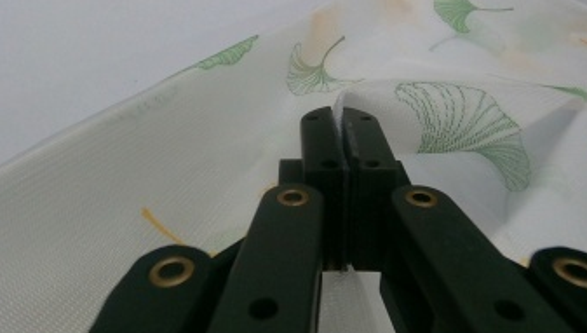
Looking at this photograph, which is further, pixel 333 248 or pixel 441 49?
pixel 441 49

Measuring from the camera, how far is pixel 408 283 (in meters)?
0.07

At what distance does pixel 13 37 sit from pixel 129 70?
6.9 cm

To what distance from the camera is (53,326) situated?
0.12m

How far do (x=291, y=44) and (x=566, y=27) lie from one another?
227 millimetres

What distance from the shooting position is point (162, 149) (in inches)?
7.01

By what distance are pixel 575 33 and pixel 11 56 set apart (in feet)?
1.25

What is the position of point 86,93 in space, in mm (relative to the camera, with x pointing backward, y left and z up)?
(-196, 106, 38)

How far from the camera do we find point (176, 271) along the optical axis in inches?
2.56

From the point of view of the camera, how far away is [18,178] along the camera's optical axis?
163 mm

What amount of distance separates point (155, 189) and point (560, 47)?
0.950 feet

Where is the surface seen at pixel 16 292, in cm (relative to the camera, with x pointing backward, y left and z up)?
(-12.5, 8.8, -4.0)

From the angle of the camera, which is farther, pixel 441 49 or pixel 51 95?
pixel 441 49

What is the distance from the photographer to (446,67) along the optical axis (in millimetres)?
237

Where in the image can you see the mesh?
(359, 98)

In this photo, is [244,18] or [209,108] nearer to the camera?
[209,108]

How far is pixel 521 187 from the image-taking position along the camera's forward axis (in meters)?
0.19

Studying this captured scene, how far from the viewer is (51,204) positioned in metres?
0.15
